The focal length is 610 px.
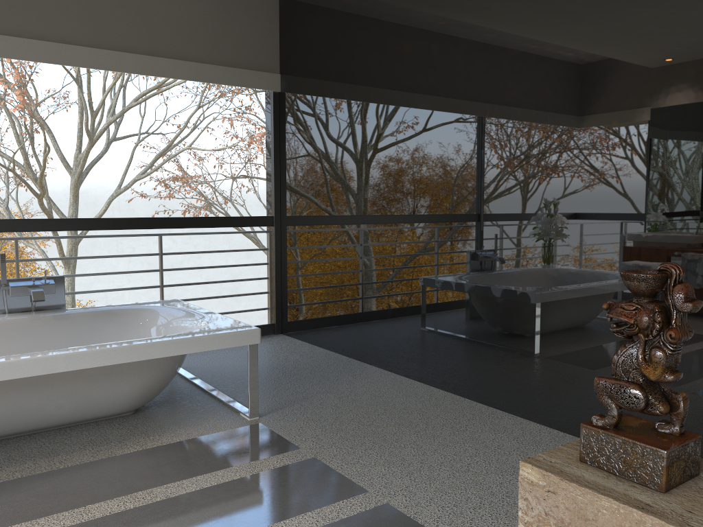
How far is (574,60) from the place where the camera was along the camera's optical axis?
2992 millimetres

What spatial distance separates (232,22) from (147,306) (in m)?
2.54

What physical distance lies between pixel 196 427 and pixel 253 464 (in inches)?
24.0

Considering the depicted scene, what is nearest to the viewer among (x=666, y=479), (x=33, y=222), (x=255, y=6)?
(x=666, y=479)

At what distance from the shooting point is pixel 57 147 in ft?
54.3

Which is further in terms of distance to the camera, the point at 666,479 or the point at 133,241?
the point at 133,241

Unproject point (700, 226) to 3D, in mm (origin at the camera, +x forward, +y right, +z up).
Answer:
(2550, 1463, 131)

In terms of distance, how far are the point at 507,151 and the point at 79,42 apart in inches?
126

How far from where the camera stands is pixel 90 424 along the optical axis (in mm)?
3279

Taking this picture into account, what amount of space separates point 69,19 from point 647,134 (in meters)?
3.92

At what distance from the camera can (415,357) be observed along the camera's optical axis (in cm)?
408

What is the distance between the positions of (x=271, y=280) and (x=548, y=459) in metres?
8.59

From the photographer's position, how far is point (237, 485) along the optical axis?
2560 mm

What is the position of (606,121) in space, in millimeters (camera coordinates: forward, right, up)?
(2872, 1203, 643)

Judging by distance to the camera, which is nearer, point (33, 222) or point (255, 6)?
point (33, 222)

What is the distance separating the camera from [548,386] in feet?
10.5

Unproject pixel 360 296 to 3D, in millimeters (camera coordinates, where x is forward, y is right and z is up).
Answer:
(4560, 64, -290)

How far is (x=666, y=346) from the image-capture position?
3.40 feet

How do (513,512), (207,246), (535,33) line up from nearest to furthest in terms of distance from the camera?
1. (513,512)
2. (535,33)
3. (207,246)

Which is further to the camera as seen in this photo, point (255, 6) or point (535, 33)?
point (255, 6)

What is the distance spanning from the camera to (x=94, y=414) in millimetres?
3225

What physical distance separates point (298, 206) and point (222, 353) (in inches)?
54.5

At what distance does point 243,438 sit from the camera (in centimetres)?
307
